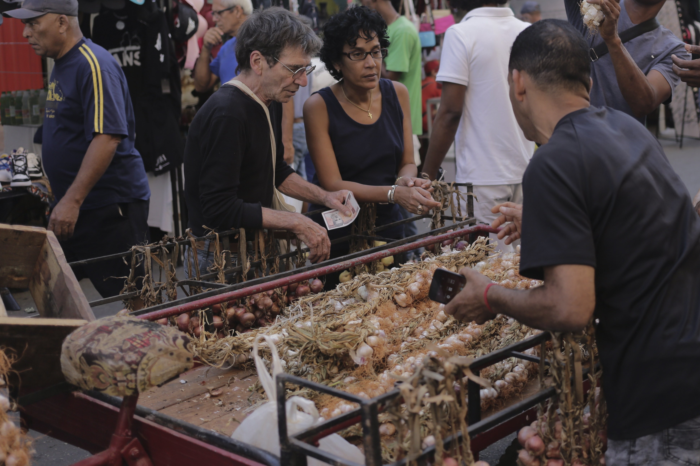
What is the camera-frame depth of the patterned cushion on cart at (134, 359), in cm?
168.6
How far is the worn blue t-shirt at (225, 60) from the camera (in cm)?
596.5
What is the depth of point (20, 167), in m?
5.879
